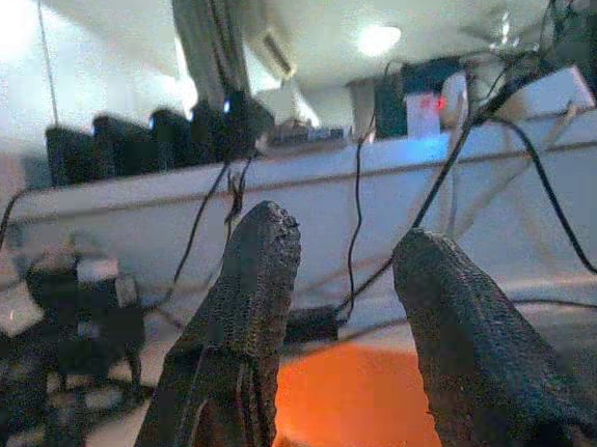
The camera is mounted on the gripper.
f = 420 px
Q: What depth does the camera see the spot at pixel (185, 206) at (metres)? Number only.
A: 0.591
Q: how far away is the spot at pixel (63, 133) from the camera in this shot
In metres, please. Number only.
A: 0.674
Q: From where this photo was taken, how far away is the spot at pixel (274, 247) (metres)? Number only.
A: 0.088
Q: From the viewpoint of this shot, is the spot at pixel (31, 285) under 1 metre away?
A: yep
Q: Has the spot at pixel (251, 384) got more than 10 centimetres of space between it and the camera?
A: nope
